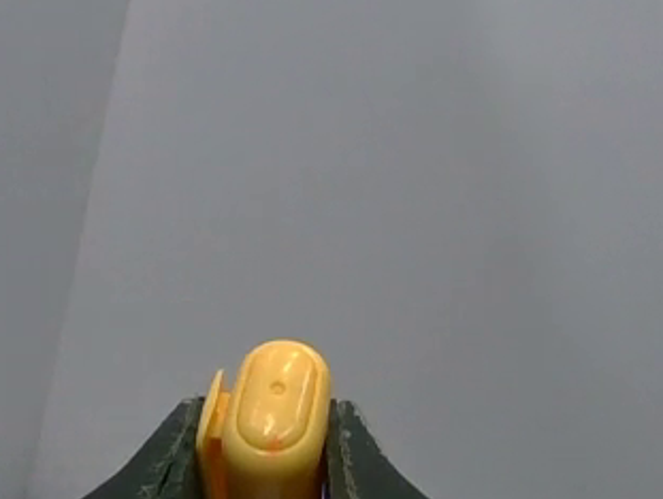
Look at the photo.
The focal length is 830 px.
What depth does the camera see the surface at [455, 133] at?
Its depth is about 80.0 cm.
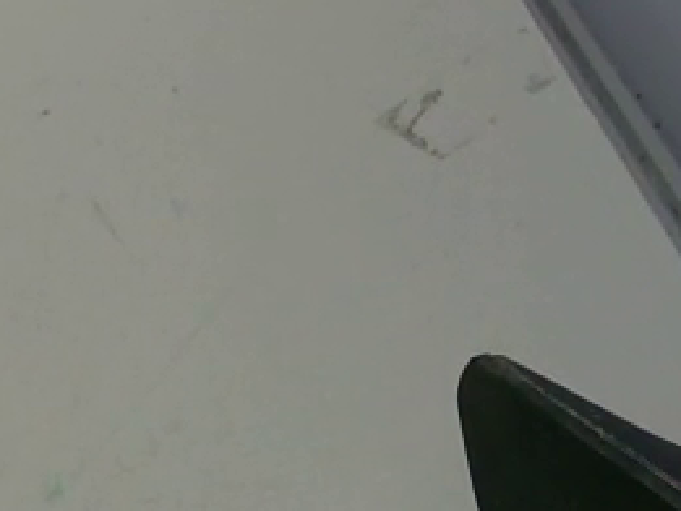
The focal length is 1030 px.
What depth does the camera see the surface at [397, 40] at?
Its depth is about 60.1 cm.
